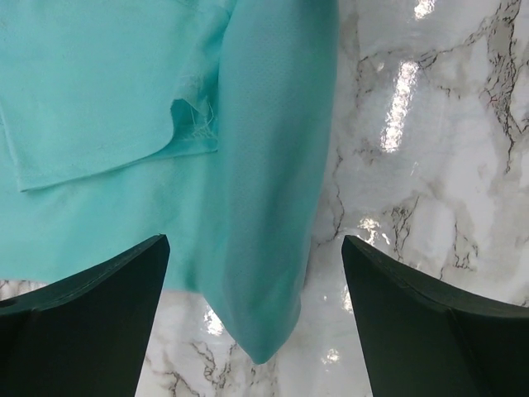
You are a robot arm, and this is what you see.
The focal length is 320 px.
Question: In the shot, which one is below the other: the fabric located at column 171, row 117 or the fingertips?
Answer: In the shot, the fingertips are below the fabric located at column 171, row 117.

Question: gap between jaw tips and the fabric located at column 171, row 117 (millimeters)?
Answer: Around 88 mm to the fabric located at column 171, row 117.

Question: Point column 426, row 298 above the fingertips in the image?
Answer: No.

